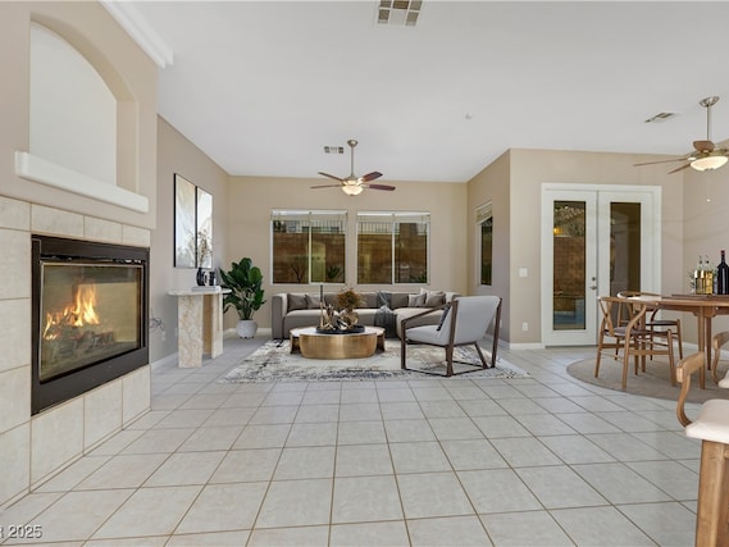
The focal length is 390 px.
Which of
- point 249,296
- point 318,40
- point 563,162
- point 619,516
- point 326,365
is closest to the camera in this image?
point 619,516

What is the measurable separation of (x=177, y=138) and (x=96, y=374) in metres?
3.61

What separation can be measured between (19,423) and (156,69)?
2.70 meters

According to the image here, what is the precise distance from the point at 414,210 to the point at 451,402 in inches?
198

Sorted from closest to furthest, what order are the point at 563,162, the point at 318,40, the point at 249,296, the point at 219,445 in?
the point at 219,445
the point at 318,40
the point at 563,162
the point at 249,296

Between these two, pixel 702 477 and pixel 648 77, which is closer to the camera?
pixel 702 477

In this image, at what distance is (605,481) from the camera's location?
1.97m

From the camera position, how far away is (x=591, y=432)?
8.53 ft

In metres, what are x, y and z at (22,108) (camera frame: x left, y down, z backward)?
(1.65, -0.80, -1.94)

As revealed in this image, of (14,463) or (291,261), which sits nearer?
(14,463)

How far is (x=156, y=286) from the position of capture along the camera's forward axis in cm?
451

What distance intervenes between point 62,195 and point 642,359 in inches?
211

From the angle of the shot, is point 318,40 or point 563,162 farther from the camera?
point 563,162

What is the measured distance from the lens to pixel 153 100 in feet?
10.3

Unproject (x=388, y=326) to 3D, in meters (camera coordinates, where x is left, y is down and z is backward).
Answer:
(-0.42, 0.88, -6.44)

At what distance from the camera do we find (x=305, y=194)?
295 inches

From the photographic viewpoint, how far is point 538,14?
268 cm

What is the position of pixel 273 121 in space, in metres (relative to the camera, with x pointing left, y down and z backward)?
(1.09, -1.84, -4.71)

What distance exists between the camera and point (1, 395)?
181 cm

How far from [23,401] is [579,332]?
6.16 metres

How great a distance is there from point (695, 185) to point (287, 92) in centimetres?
584

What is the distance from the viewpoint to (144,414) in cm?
301

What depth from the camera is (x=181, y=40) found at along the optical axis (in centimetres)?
309
